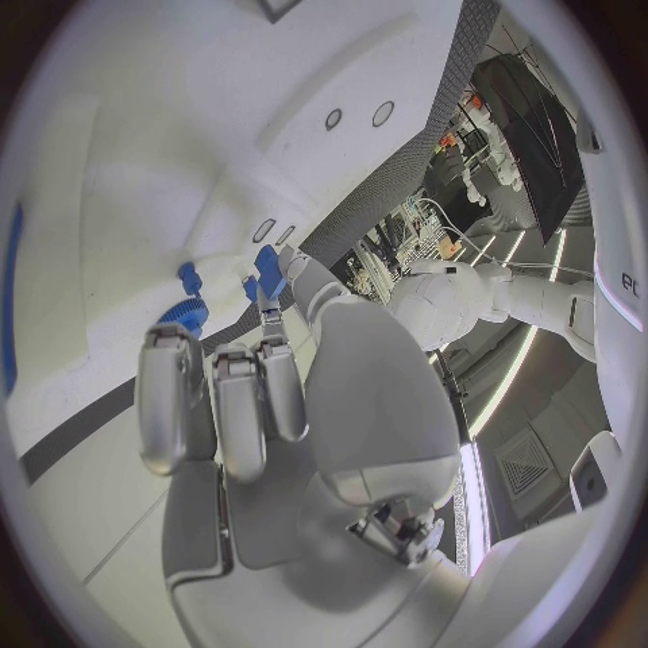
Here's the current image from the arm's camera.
camera to the spot at pixel (247, 232) distance pls
=> The z-distance from the camera to the spot at pixel (247, 232) is 140 mm.
What depth does the camera see the spot at pixel (180, 292) at?
=> The spot at pixel (180, 292) lies at roughly 132 mm from the camera.
If I'm looking through this camera, how far away is the spot at pixel (294, 158)?
=> The depth of the spot at pixel (294, 158) is 104 mm.
Depth to the spot at pixel (273, 223), please.
=> The camera is separated from the spot at pixel (273, 223) by 153 mm.
please estimate depth for the spot at pixel (193, 320)
=> From the lens, the spot at pixel (193, 320) is about 161 mm away.
The spot at pixel (273, 223) is how far from the spot at pixel (294, 158)?
=> The direct distance between the spot at pixel (294, 158) and the spot at pixel (273, 223) works out to 58 mm.
